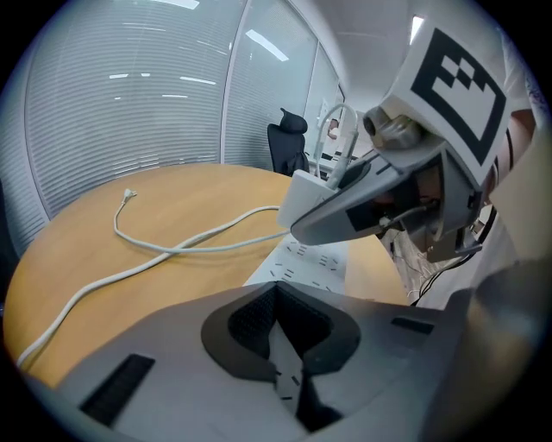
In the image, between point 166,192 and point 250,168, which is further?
point 250,168

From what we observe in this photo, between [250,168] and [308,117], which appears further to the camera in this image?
[308,117]

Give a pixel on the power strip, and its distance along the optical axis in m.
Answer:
(307, 259), 0.151 m

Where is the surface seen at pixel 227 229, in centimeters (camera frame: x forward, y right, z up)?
(20.9, -8.0, -1.7)

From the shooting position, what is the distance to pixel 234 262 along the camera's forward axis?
155 millimetres

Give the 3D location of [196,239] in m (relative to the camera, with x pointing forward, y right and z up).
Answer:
(0.170, -0.114, -0.030)

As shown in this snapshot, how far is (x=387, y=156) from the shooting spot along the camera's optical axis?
68 millimetres

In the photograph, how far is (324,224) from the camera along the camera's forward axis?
9.2 centimetres

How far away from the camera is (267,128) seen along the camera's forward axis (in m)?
0.785

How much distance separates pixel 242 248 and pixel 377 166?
17.5 centimetres

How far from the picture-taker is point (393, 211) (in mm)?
64

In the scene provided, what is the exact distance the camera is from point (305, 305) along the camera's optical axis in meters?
0.067

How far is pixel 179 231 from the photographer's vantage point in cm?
18.2

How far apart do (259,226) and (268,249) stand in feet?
0.192

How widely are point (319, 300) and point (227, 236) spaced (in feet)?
0.534

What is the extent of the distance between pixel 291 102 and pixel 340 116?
7.593 feet

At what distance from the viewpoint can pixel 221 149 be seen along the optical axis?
0.762 m

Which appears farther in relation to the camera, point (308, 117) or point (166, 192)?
point (308, 117)
